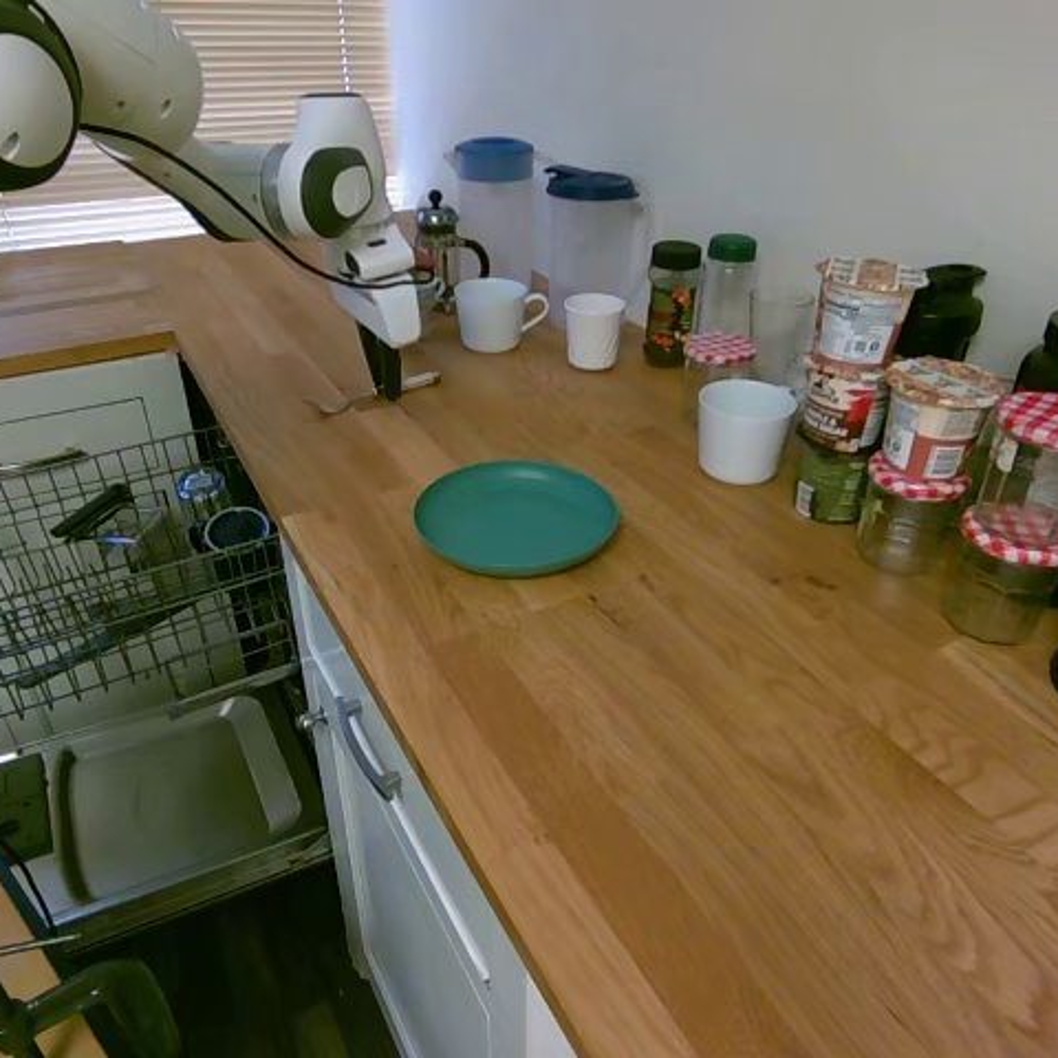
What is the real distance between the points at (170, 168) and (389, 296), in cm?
24.3
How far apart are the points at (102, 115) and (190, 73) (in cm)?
7.7
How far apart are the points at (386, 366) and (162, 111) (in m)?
0.433
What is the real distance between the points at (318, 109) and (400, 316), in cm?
21.8
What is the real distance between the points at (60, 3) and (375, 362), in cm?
56.6
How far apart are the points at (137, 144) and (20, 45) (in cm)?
18.6
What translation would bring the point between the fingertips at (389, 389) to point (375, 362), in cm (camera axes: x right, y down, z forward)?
-1.6, -3.2, -0.8
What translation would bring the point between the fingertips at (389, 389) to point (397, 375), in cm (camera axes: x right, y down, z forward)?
1.6, -1.0, -3.8
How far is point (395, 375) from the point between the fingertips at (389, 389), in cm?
4.3
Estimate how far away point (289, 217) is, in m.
0.843
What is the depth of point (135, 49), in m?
0.597
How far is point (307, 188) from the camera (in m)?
0.824
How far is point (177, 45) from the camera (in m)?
0.631
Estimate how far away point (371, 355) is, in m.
1.079
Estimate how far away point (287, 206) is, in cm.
83.5
